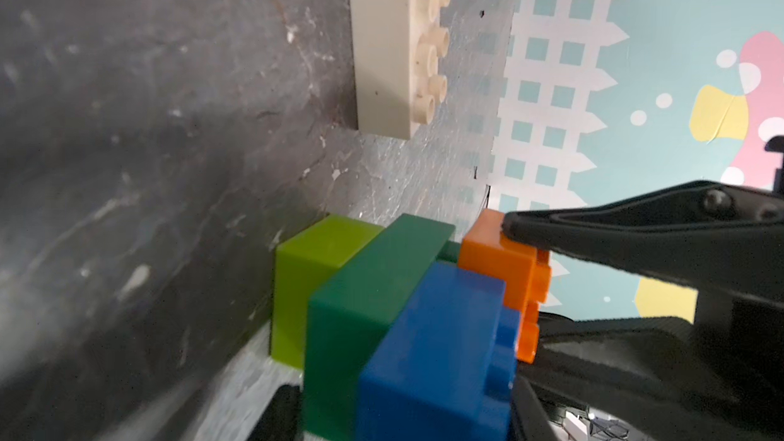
[request] Which direction, right or left, must x grow across the image so that the lime brick at (314, 255) gets a smaller x than the orange brick at (499, 257)? Return JSON.
[reply] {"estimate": "right"}
[request] Viewing this photo on a small screen that starts at the top and scrolls down, which of the orange brick at (499, 257) or the blue brick at (436, 381) comes into view first? Return JSON.
[reply] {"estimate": "the orange brick"}
[request] Going left to right through the image, is the orange brick at (499, 257) the first of the lime brick at (314, 255) and the orange brick at (499, 257) you would count? Return JSON.
[reply] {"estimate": "no"}
